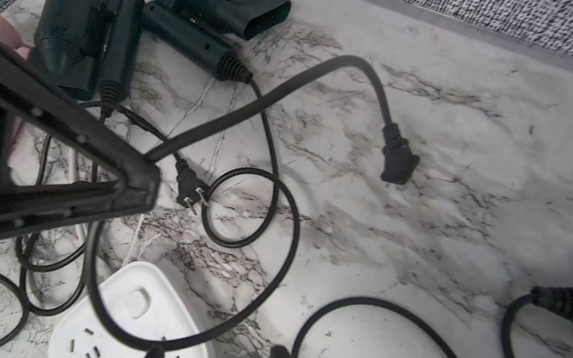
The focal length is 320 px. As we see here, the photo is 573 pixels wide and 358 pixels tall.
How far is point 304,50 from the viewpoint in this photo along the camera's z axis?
0.338m

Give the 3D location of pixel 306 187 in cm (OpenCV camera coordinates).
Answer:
(1.3, 0.7, 27.6)

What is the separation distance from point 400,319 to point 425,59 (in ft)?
0.726

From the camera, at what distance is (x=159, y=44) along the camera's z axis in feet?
1.139

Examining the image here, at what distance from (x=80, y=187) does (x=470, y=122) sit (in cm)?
30.4

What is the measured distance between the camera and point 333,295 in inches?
9.47

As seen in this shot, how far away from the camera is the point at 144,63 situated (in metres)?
0.335

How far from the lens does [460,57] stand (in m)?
0.333

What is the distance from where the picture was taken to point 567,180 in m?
0.283

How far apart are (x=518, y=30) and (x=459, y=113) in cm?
10.0

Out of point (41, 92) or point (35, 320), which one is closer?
point (41, 92)

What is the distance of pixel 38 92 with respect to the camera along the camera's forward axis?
0.082 meters

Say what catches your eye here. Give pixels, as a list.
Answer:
- socket block [119,353]

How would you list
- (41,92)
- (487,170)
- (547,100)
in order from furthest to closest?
(547,100)
(487,170)
(41,92)

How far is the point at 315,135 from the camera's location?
29.7 centimetres

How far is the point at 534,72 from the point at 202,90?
0.292 m

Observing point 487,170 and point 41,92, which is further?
point 487,170

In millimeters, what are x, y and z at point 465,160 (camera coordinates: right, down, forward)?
(136, -13, 288)
